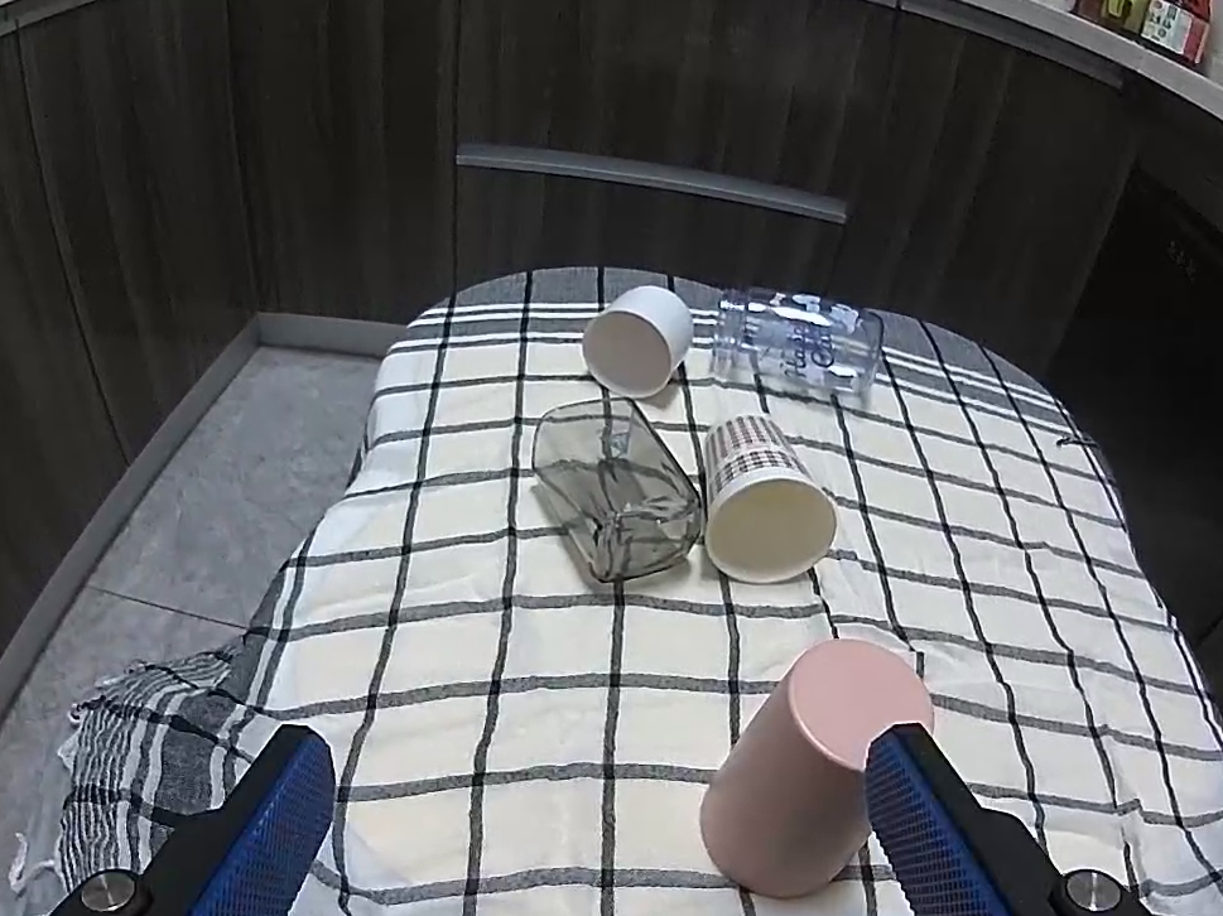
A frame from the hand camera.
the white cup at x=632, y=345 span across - 8.4 cm.
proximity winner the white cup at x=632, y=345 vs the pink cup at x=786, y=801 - The pink cup.
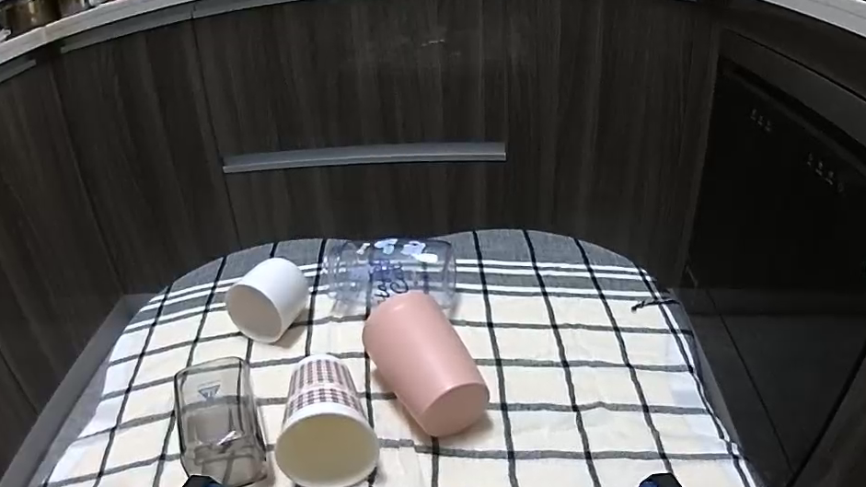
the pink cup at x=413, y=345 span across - 6.6 cm.
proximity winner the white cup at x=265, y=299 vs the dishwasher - The white cup.
